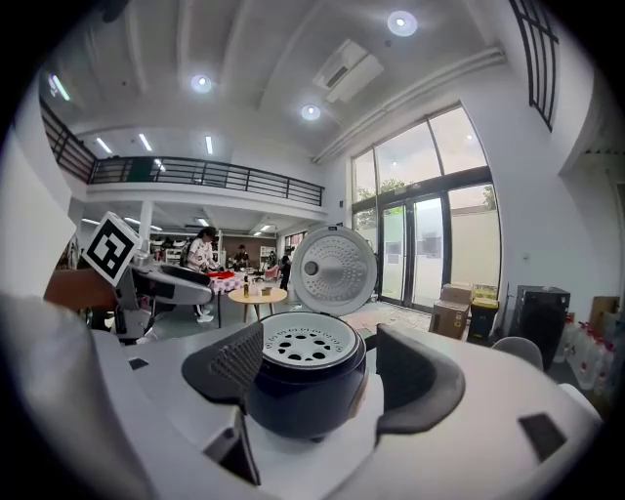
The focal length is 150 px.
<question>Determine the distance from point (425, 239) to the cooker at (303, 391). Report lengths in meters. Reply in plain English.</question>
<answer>roughly 3.56m</answer>
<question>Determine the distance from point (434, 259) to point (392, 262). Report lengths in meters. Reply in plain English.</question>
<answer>roughly 1.04m</answer>
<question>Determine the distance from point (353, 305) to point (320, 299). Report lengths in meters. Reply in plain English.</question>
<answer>roughly 0.11m</answer>
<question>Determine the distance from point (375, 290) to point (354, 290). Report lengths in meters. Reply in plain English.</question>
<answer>roughly 3.69m</answer>
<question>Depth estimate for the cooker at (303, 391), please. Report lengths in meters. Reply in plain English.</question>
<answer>Around 0.18m.</answer>
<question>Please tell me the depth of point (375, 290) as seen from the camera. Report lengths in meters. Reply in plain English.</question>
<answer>I'd say 3.71m.</answer>
